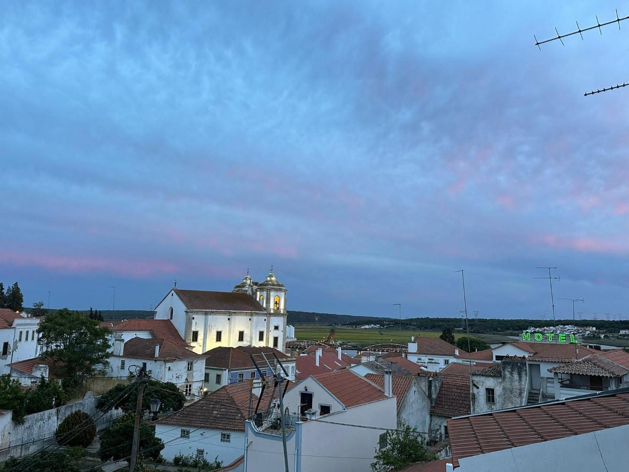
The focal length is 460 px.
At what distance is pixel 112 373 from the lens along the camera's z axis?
160 feet

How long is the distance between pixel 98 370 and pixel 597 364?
142ft

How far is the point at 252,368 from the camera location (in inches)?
2275

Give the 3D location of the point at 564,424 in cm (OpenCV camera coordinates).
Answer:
(425, 320, 780)

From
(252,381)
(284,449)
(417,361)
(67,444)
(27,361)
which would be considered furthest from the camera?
(417,361)

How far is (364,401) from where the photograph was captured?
2666cm

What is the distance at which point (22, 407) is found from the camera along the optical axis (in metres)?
29.2

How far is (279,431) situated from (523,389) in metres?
17.0

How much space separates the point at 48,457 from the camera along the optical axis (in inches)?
859

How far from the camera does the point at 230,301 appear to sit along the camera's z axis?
78.7 meters

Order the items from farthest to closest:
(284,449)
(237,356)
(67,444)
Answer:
(237,356) > (67,444) > (284,449)

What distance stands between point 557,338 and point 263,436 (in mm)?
39687

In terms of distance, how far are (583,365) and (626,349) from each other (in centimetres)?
5035

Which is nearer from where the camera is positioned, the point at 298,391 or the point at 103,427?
the point at 298,391

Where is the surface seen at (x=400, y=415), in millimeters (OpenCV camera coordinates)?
(5691, 11914, 30500)

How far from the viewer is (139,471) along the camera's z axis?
24.1 m

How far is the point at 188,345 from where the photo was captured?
222 ft

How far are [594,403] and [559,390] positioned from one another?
20856mm

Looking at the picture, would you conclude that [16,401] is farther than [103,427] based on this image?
No

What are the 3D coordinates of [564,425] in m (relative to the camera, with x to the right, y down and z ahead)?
(4.21, 3.19, 7.73)

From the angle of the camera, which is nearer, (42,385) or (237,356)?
(42,385)

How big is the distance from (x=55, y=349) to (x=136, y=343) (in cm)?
918

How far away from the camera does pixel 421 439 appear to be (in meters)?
27.8
